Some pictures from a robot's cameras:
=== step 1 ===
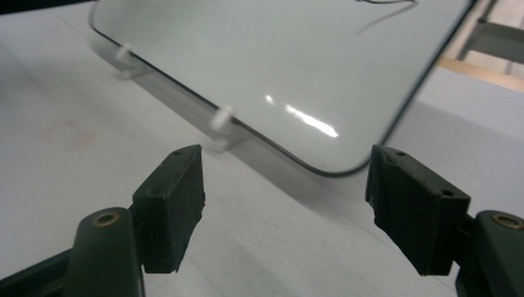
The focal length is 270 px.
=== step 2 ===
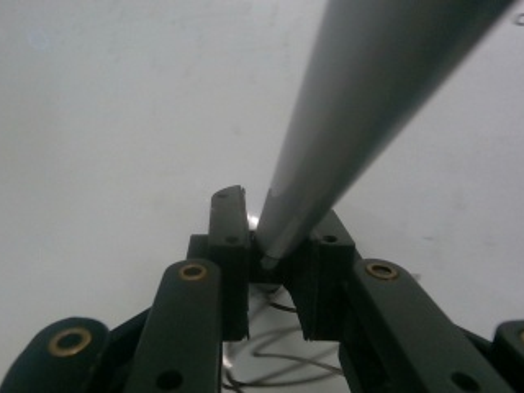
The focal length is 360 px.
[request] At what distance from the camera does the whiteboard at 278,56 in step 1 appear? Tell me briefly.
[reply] Somewhere near 0.208 m.
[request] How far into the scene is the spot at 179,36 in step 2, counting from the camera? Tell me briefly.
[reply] 0.175 m, roughly.
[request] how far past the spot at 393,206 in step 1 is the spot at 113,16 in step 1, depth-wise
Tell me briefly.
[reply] Close to 0.243 m.
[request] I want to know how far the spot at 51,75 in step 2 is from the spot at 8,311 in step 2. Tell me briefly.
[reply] Looks like 0.132 m.
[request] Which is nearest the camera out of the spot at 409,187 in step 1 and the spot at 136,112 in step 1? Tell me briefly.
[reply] the spot at 409,187 in step 1
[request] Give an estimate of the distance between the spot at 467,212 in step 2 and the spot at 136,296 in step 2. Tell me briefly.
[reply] The distance is about 0.116 m.
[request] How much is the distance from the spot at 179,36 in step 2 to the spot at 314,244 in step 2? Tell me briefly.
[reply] approx 0.144 m
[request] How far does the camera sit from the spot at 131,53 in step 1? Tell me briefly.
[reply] Somewhere near 0.292 m.
